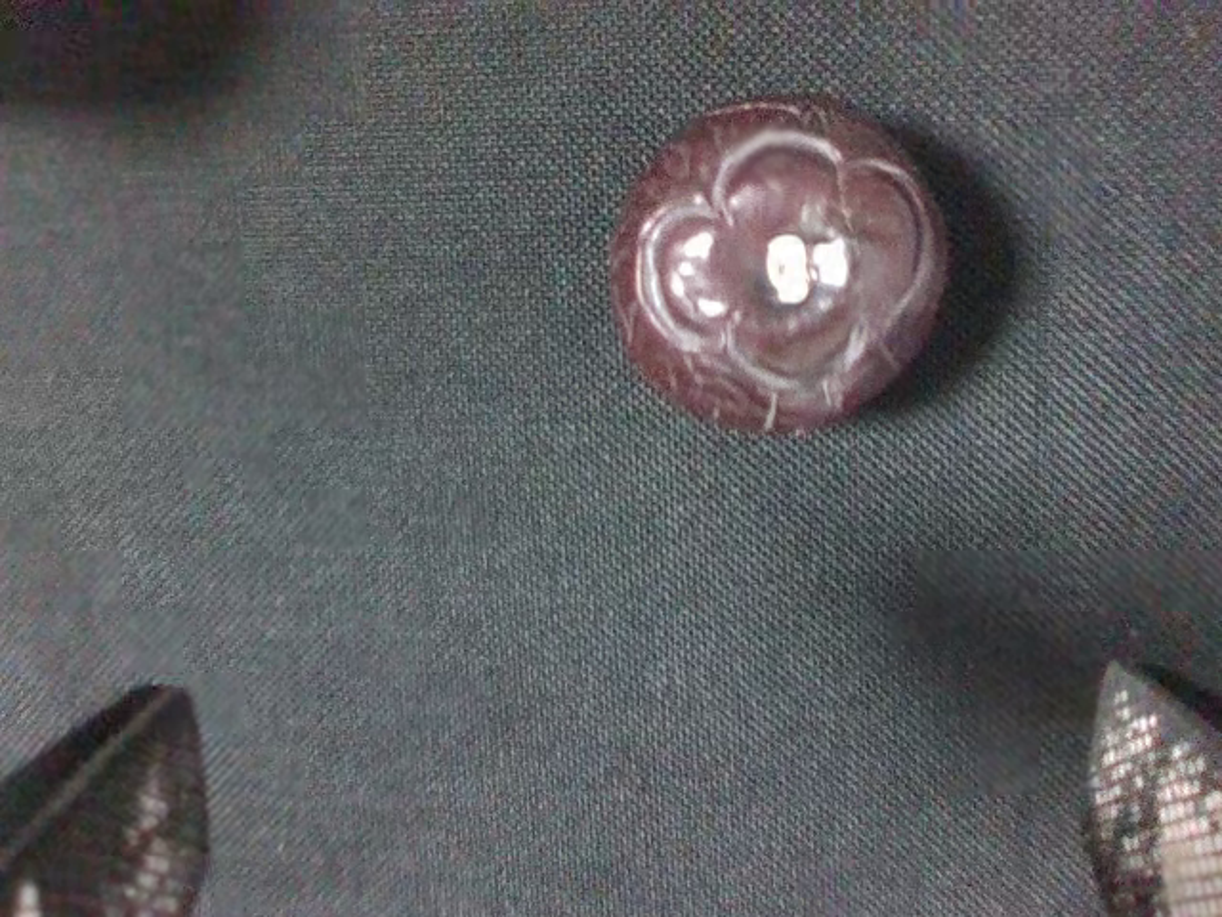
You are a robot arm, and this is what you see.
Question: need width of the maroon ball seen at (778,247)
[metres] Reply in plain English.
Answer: The true width of the maroon ball seen at (778,247) is 0.057 m.

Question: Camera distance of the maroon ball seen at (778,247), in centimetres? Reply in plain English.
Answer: The maroon ball seen at (778,247) sits 19.3 cm from the camera.

